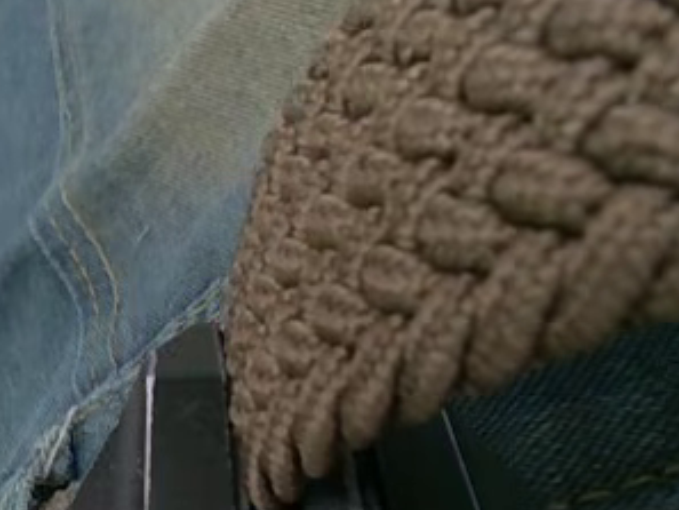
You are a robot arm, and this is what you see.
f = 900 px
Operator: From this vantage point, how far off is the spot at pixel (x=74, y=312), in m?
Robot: about 0.199 metres
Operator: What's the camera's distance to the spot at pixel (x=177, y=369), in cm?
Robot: about 7.6 centimetres
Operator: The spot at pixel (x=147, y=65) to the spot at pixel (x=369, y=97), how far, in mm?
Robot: about 168 millimetres
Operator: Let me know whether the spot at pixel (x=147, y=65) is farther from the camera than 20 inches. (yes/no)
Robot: no
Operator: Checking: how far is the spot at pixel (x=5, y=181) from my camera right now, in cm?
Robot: about 26.9 centimetres
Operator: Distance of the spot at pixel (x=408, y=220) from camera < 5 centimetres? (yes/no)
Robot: no
